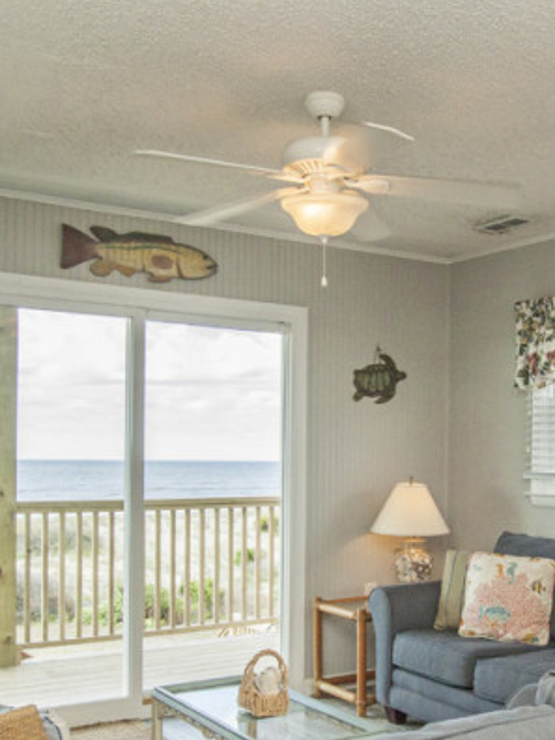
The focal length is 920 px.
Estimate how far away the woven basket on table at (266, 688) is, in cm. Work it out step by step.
Edges: (263, 649), (263, 718)
True span: about 23.6 cm
Span in the image = 718 - 649 = 69 px
Depth = focal length * true span / span in the image = 920 * 23.6 / 69 = 314.7 cm
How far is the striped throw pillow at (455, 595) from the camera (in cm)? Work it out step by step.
Edges: (457, 549), (445, 631)
True span: about 38.7 cm
Span in the image = sqrt((457 - 445)^2 + (631 - 549)^2) = 83 px
Depth = focal length * true span / span in the image = 920 * 38.7 / 83 = 429.0 cm
